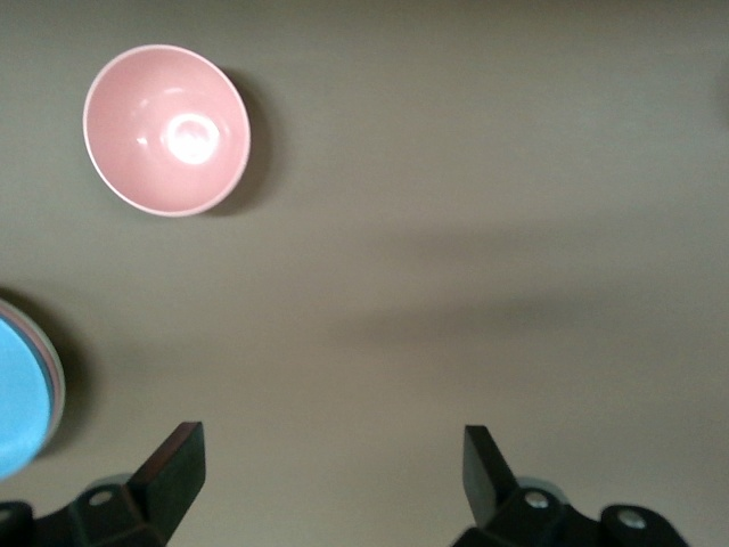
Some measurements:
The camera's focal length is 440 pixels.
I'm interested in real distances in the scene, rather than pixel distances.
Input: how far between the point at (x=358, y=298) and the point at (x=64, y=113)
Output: around 12.9 inches
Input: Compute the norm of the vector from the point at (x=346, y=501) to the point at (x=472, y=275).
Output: around 11.6 inches
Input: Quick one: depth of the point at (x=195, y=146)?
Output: around 16.0 inches
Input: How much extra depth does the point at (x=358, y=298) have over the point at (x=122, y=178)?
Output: around 2.8 inches
